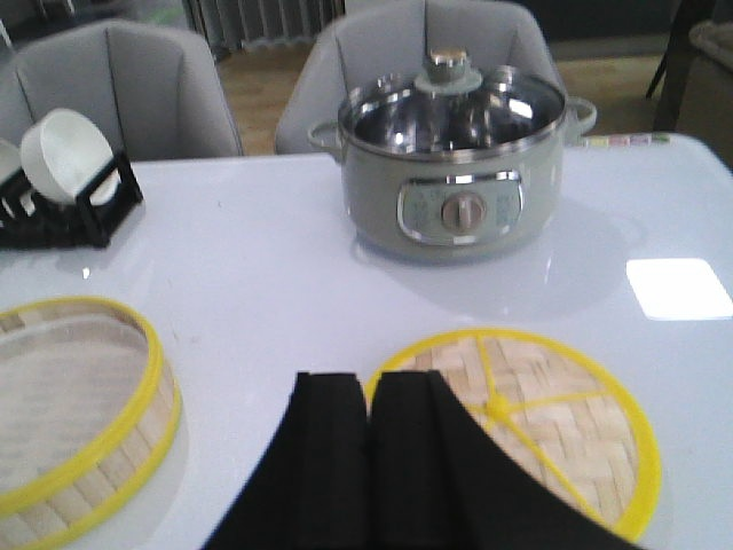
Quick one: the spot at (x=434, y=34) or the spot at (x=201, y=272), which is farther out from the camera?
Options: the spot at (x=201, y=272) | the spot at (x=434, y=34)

the spot at (x=434, y=34)

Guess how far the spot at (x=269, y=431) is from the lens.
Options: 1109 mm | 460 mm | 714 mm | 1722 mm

460 mm

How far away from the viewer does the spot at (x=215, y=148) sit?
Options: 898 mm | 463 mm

898 mm

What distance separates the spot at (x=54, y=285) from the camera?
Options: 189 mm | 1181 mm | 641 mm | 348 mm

641 mm

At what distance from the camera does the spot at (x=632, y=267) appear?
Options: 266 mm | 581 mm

581 mm

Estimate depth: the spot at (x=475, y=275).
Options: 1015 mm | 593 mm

593 mm

